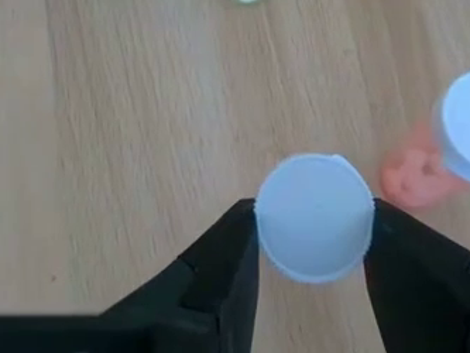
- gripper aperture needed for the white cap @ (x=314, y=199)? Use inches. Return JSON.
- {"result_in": 1.0}
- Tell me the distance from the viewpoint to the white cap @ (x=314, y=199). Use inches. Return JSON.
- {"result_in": 3.8}
